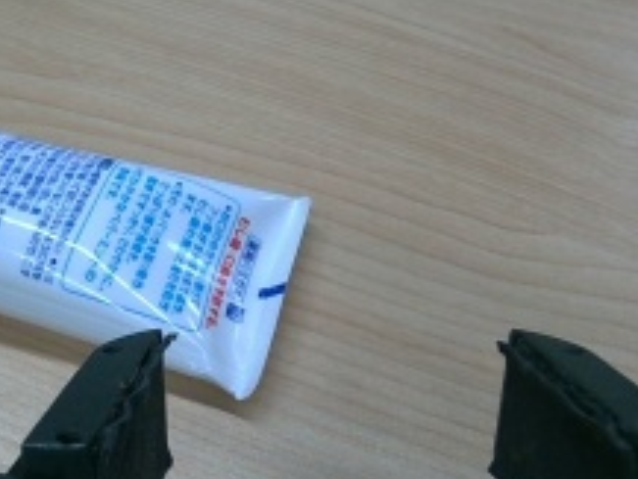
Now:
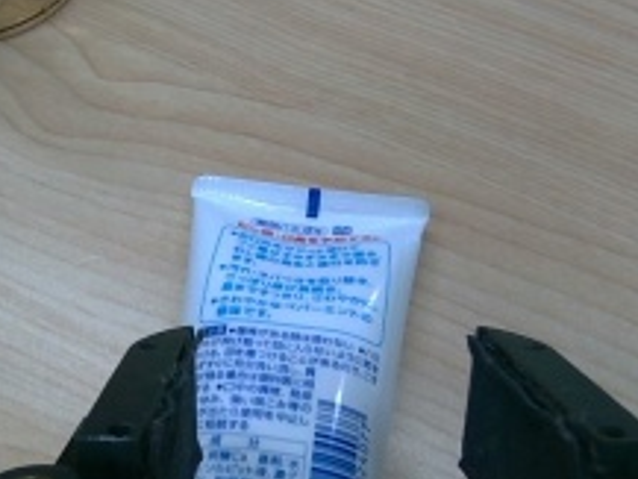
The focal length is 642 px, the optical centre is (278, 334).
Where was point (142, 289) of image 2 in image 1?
out of view
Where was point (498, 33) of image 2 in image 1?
[248, 24]
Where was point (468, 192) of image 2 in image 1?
[207, 134]
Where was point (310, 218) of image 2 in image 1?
moved
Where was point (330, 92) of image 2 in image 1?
[96, 66]
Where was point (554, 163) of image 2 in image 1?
[285, 112]
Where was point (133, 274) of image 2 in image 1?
out of view
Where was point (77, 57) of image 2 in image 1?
out of view
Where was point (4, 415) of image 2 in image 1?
out of view
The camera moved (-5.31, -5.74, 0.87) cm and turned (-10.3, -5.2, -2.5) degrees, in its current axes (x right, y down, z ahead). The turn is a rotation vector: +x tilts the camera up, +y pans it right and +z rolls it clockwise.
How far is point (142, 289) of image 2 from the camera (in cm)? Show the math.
In image 1: out of view, so can't triangulate
Depth by eye ≈ 16.7 cm
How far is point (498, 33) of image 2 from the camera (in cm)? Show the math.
In image 1: (248, 24)
Lens distortion: small
Corrected for the turn = (248, 24) rotated by (10.3, 5.2, 2.5) degrees = (324, -134)
Shift in x = 324 − 498 = -174 px
Pixels from centre = 324 − 278 = 46 px
Depth = (focal length × move right − pixels from centre × move ahead) ÷ shift = (642 × (-5.31) − 46 × 0.87) ÷ (-174) = (-3409.02 − 40.02) ÷ (-174) = -3449.04 ÷ (-174) = 19.8 cm
